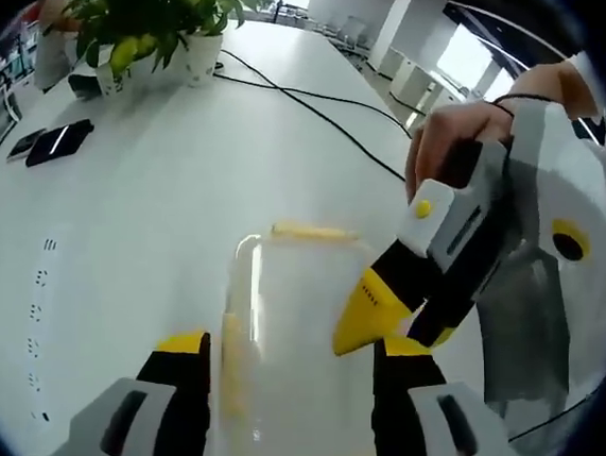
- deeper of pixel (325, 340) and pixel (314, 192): pixel (314, 192)
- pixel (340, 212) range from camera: 271 millimetres
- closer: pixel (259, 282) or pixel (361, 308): pixel (361, 308)
